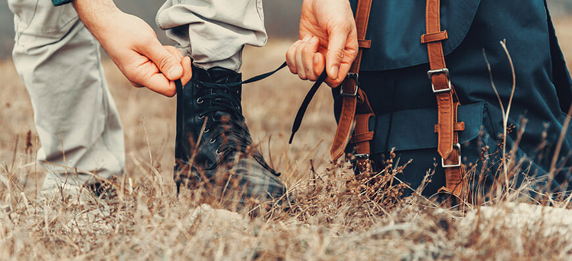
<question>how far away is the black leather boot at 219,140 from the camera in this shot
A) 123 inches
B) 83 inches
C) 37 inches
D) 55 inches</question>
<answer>C)</answer>
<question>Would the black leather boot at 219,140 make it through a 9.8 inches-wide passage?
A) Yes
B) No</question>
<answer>A)</answer>
